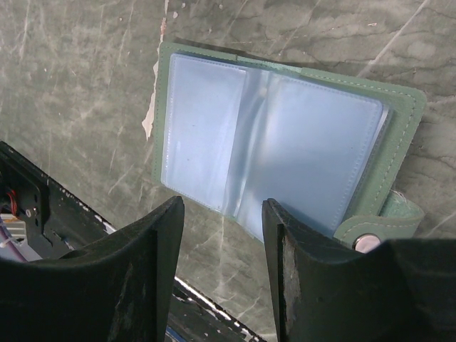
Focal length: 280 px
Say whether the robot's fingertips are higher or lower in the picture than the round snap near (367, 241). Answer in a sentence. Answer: The robot's fingertips are higher in the picture.
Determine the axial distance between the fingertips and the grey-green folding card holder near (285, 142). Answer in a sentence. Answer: The approach depth from the fingertips to the grey-green folding card holder near (285, 142) is about 21 millimetres.
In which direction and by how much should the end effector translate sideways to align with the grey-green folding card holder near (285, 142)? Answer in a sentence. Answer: The lateral shift required before the jaws line up with the grey-green folding card holder near (285, 142) is 30 millimetres to the right.
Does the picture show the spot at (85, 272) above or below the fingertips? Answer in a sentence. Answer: In the picture, the spot at (85, 272) is below the fingertips.
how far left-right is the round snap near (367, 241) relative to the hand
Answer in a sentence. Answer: Seen from the wrist camera, the round snap near (367, 241) is offset from the fingertips by 59 millimetres to the right.
